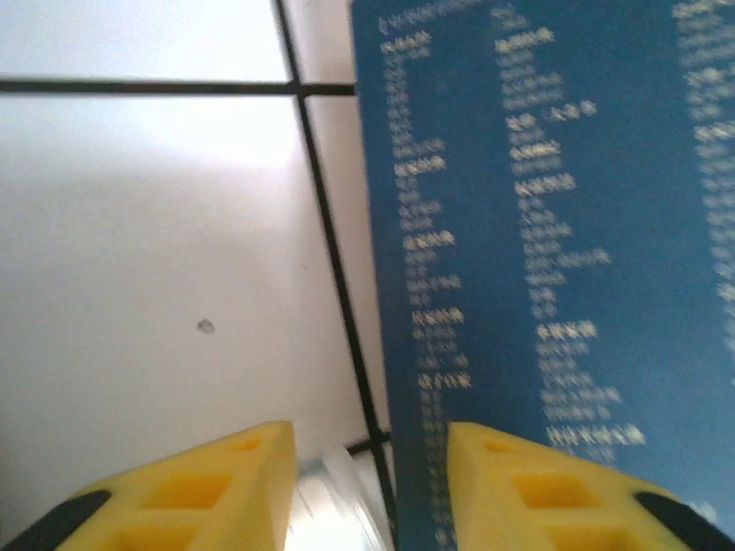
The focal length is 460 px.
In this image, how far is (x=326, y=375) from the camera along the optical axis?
0.394 feet

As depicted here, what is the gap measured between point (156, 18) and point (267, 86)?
0.03 m

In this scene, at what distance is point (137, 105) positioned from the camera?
0.11m

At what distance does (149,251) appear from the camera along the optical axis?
10.4cm

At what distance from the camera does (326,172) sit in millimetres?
127

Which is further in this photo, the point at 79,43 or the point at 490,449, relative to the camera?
the point at 79,43

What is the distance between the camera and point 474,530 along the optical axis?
0.07 metres

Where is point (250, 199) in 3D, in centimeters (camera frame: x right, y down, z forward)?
(-2.9, -2.0, 11.6)

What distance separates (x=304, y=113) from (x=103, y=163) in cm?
5.3

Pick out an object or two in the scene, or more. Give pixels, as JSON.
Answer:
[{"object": "book cover", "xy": [551, 230]}]

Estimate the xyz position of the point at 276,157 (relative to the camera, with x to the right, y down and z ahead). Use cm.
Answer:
(-2.4, -3.2, 12.0)

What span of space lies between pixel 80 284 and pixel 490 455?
0.09 metres

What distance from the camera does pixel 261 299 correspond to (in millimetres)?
114

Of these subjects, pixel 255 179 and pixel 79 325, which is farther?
pixel 255 179

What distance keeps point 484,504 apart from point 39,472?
0.09 meters

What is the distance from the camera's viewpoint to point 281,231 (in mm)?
119

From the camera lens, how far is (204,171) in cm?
11.2

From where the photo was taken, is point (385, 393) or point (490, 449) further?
point (385, 393)
